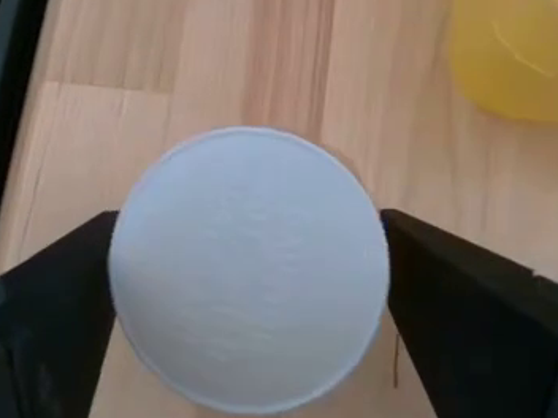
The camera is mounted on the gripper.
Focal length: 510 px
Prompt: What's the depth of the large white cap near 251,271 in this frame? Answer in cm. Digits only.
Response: 7

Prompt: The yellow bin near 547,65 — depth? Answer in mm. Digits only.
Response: 106

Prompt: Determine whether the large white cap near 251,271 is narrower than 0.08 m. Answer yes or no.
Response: yes

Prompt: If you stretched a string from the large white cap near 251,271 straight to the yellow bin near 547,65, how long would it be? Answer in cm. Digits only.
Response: 8

